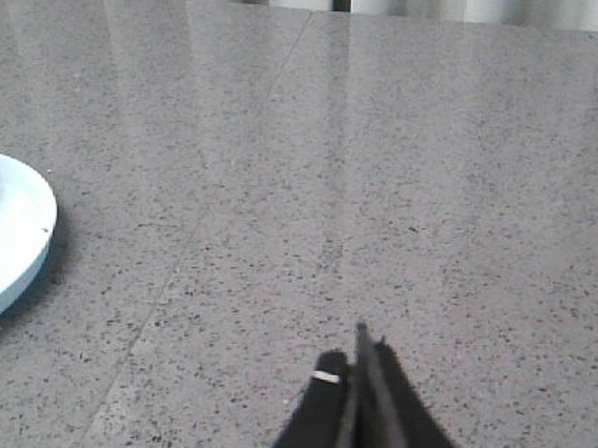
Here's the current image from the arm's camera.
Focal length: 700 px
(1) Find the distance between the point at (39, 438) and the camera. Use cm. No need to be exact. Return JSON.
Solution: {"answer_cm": 29}
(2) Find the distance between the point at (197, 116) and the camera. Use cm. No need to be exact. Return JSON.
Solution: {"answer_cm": 51}
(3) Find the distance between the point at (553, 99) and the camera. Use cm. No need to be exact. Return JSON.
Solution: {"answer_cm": 54}
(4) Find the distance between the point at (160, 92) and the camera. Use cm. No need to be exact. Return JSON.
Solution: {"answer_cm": 55}
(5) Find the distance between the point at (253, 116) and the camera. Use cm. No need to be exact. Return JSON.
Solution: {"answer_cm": 51}
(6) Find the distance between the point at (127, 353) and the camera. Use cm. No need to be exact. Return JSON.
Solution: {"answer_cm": 33}
